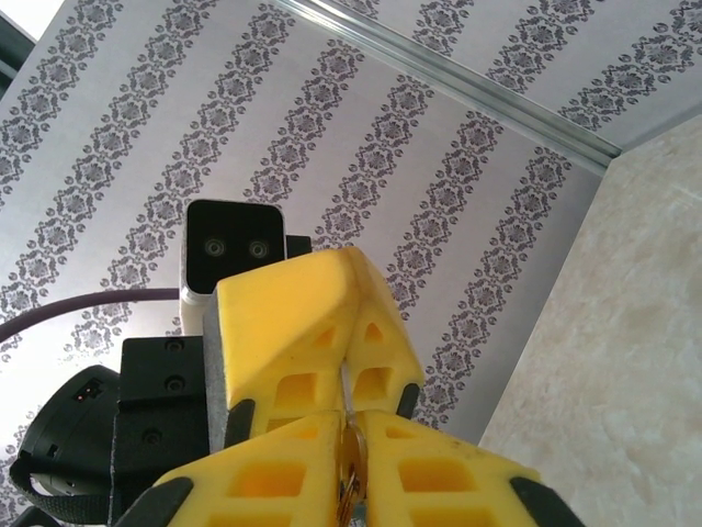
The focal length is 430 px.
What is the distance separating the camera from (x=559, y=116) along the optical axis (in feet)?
2.329

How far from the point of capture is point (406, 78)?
742 millimetres

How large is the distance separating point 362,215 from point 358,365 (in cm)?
62.9

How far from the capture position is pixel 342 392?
105 millimetres

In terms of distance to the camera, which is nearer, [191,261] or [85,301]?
[191,261]

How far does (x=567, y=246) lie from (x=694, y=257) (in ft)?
1.078

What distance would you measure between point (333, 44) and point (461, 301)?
492 millimetres

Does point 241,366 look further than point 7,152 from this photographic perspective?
No

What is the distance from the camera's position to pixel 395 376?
11.0 centimetres

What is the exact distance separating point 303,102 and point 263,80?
7.8cm

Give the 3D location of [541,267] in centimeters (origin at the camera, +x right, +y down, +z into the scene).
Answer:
(32.0, -0.1, 72.5)

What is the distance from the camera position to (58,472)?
0.189 metres

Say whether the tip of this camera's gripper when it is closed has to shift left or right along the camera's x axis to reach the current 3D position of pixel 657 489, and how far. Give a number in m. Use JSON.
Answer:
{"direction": "right", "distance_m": 0.232}

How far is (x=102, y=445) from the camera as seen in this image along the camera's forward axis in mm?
191

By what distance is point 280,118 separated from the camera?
28.82 inches

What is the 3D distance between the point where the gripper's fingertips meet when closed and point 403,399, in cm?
2.5

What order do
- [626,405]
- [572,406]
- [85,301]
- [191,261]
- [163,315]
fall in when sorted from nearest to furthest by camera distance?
[191,261] < [85,301] < [626,405] < [572,406] < [163,315]

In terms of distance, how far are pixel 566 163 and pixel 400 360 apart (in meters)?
0.755

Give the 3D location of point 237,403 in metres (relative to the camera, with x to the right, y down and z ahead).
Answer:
(-0.025, 0.030, 0.095)

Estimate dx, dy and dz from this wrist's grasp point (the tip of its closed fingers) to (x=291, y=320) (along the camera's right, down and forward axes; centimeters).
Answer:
(-1.4, -2.4, 0.3)

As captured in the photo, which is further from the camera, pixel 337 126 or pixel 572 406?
pixel 337 126

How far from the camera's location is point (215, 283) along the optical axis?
0.578 feet

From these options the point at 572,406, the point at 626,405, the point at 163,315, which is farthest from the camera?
the point at 163,315

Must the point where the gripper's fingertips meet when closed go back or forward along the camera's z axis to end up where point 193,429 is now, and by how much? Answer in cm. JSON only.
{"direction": "forward", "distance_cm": 4.7}

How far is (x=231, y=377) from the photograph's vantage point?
0.096m

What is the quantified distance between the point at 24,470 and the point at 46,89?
759mm

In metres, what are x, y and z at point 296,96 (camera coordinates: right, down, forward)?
(-0.093, -0.294, 0.736)
